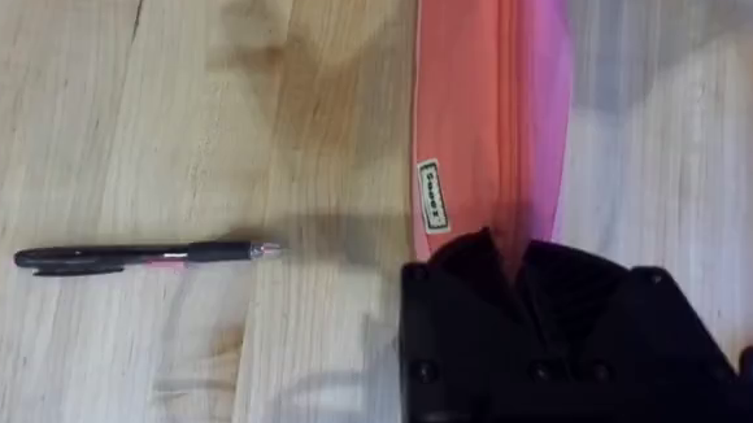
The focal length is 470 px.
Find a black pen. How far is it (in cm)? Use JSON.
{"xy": [98, 258], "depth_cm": 26.2}
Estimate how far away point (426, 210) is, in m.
0.22
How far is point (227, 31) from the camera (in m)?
0.29
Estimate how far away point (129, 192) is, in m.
0.28
